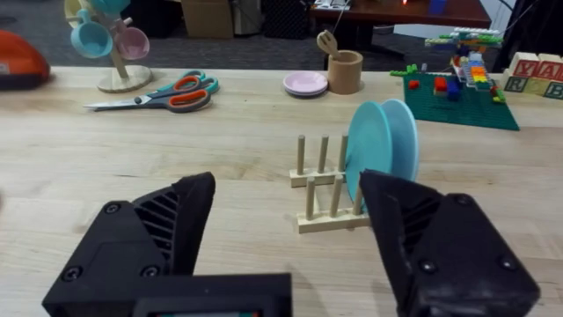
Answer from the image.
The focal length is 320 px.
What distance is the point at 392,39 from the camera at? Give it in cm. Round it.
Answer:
265 cm
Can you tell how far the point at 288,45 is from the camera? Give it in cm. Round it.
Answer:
292 cm
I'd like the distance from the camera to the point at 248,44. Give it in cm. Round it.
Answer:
296 cm
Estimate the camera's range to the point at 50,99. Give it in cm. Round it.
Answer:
57 cm
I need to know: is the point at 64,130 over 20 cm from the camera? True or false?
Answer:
true
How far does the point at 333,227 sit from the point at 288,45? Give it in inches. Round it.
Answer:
110 in
